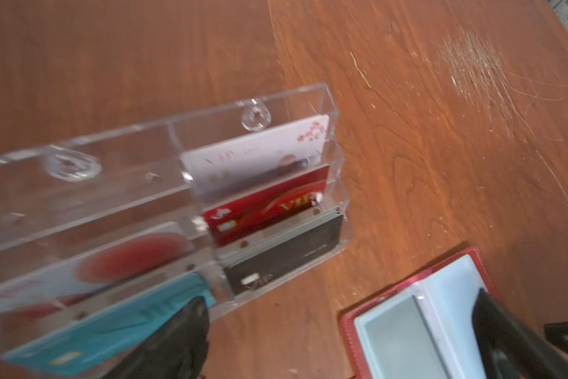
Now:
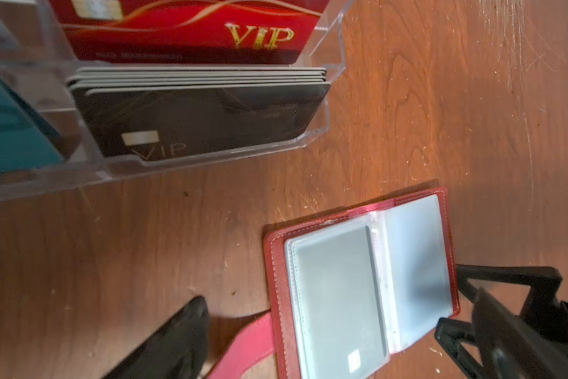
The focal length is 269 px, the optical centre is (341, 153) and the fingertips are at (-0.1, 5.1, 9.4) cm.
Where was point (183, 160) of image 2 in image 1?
[272, 284]
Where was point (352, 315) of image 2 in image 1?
[421, 371]
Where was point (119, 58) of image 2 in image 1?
[235, 240]
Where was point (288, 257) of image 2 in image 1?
[358, 332]
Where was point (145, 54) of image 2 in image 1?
[246, 234]
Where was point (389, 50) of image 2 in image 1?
[388, 157]
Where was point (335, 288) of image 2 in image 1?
[401, 351]
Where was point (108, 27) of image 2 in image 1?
[231, 231]
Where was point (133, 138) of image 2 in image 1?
[246, 280]
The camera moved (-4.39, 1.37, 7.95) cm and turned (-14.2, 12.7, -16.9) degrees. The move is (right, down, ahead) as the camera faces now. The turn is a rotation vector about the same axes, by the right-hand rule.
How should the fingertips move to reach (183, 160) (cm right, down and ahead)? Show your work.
Same point in image 1: (272, 284)
Lens distortion: small, but non-square pixels can throw off triangulation
Depth by eye ≈ 12.7 cm
Right of the camera = (x − centre x) × depth / focal length = (183 − 341) × 12.7 / 269 = -7.5 cm
Down from the camera = (y − centre y) × depth / focal length = (160 − 153) × 12.7 / 269 = 0.3 cm
From the fingertips = (right, down, depth) − fingertips = (-7.5, 0.3, 12.7) − (-0.1, 5.1, 9.4) = (-7.4, -4.8, 3.3) cm
Would the fingertips close on that exact spot? no
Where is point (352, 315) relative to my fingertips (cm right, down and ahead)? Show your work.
Same point in image 1: (421, 371)
Lens distortion: small, but non-square pixels can throw off triangulation
Depth by eye ≈ 17.1 cm
Right of the camera ≈ 0.7 cm
Down from the camera ≈ 9.6 cm
From the fingertips = (right, down, depth) − fingertips = (0.7, 9.6, 17.1) − (-0.1, 5.1, 9.4) = (0.8, 4.5, 7.7) cm
Would the fingertips close on that exact spot? no
